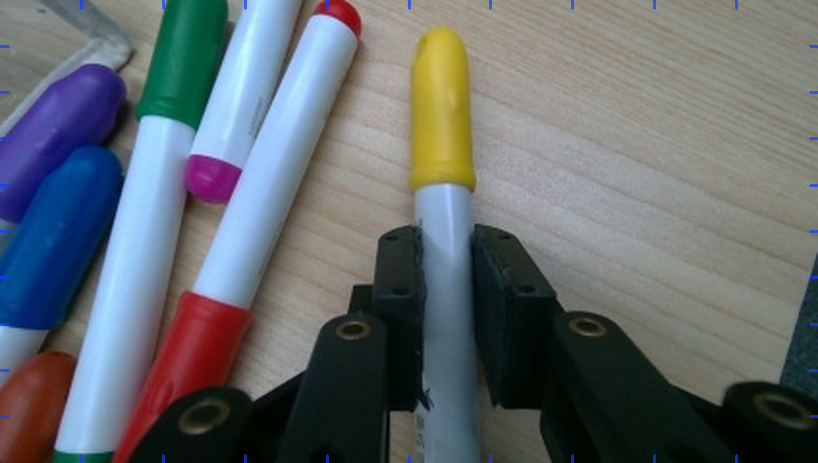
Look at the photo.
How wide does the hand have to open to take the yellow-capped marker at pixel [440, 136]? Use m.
0.013 m.
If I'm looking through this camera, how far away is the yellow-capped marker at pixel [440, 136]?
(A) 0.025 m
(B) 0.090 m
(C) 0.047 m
B
